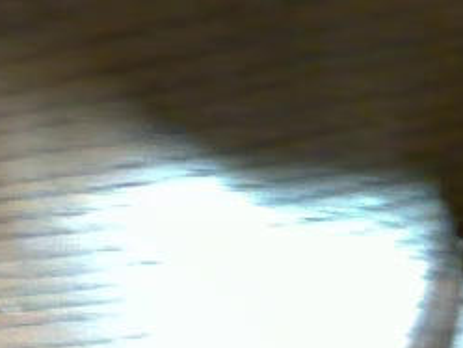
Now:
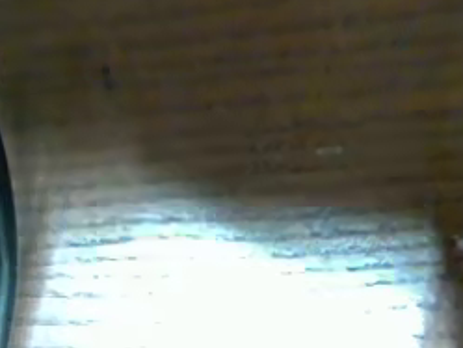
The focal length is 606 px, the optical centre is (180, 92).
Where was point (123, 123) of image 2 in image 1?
out of view
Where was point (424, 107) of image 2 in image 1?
[208, 146]
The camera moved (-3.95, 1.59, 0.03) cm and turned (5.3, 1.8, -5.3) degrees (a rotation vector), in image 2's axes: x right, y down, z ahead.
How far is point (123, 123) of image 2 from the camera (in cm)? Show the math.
In image 1: out of view, so can't triangulate
Depth ≈ 10.6 cm
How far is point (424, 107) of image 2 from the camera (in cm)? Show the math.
In image 1: (208, 146)
Lens distortion: small
With the camera's turn undone = (208, 146) rotated by (-5.3, -1.8, 5.3) degrees = (181, 205)
Shift in x = 181 - 424 = -243 px
Pixels from centre = 181 - 180 = 1 px
Depth = (focal length · move right - pixels from centre · move ahead) / shift = (606 · (-3.95) - 1 · 0.03) / (-243) = (-2393.7 - 0.03) / (-243) = -2393.73 / (-243) = 9.9 cm
